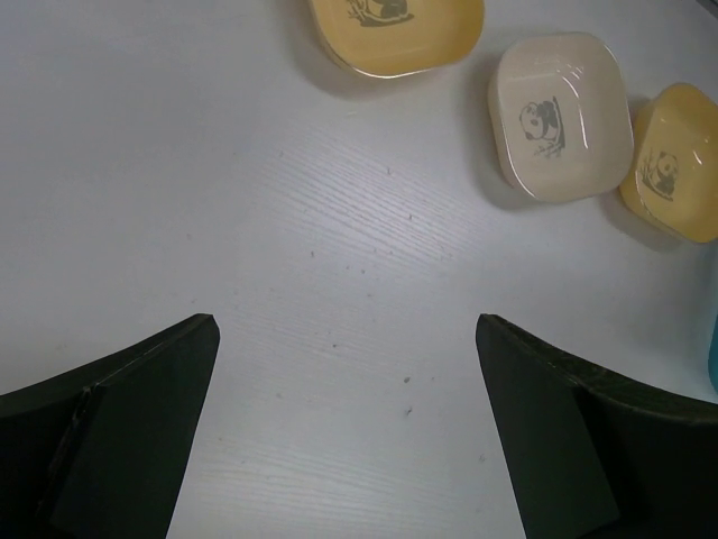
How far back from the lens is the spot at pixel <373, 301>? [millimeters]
About 353 mm.

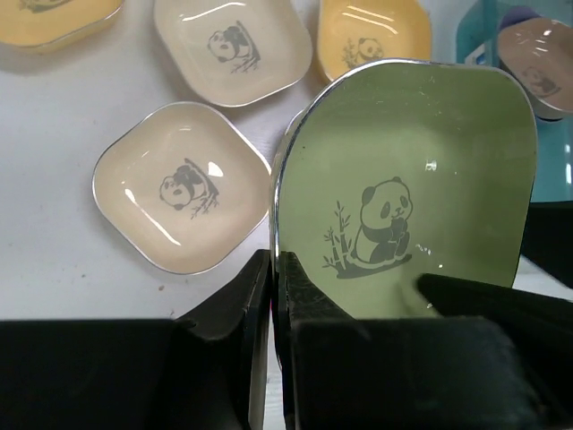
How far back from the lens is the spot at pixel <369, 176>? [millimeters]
About 166 mm.

